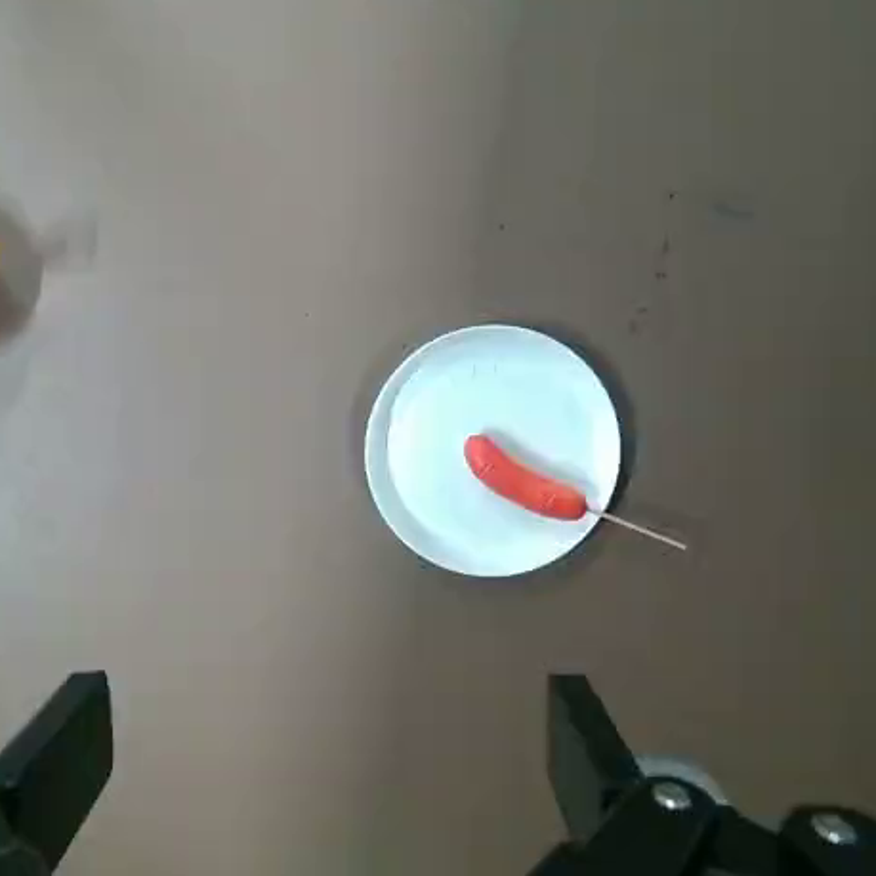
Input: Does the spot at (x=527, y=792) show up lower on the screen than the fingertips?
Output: yes
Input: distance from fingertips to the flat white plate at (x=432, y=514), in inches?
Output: 15.8
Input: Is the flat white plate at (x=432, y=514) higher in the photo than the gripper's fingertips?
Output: yes
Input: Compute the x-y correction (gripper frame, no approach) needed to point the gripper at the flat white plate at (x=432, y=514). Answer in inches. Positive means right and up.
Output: (+2.0, -2.4)
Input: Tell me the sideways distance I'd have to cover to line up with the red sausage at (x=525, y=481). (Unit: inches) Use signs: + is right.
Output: +4.5
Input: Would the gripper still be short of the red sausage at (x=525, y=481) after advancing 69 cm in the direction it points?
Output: no
